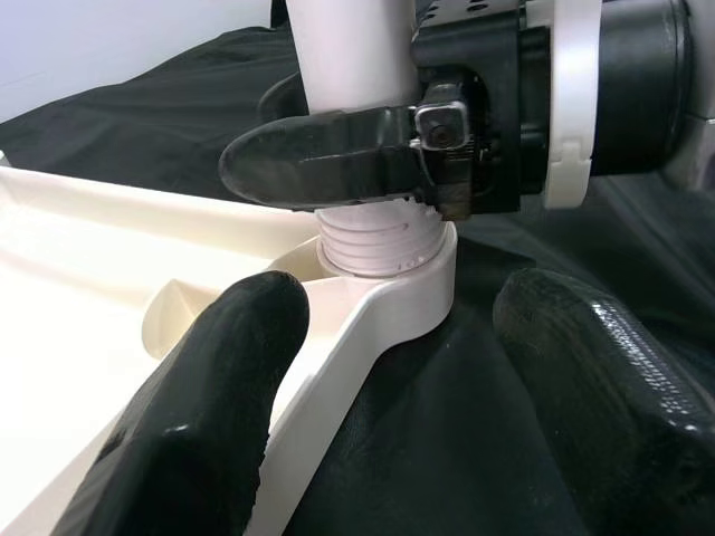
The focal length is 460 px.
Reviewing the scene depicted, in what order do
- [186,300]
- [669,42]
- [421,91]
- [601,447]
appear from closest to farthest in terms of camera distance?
[601,447], [669,42], [421,91], [186,300]

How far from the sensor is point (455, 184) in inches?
4.96

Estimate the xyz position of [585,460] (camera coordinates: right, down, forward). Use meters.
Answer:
(0.033, 0.029, 0.066)

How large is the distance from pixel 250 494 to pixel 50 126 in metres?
0.489

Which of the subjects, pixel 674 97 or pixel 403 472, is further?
pixel 403 472

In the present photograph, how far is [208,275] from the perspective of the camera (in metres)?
0.211

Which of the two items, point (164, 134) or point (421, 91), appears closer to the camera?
point (421, 91)

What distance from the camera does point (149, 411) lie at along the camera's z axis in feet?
0.196

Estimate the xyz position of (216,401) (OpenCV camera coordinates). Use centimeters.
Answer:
(-2.0, 1.8, 6.2)

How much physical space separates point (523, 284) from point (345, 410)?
0.093m

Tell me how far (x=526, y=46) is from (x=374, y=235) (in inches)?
2.96

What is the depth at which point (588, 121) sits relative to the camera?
0.366 feet

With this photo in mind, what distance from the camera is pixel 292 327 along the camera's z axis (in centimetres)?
9.2

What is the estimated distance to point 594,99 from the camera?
4.32 inches

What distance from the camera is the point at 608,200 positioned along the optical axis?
0.744 feet

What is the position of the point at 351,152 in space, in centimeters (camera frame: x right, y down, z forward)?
(-0.3, -3.0, 11.8)

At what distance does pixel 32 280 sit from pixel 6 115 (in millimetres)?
329

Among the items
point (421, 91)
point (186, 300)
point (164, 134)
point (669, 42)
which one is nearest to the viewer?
point (669, 42)

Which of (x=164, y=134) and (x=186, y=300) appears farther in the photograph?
(x=164, y=134)

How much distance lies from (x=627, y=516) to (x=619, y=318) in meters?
0.027

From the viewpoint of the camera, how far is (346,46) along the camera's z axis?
0.416 ft

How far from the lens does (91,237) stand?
10.02 inches

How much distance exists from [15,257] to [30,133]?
242 mm
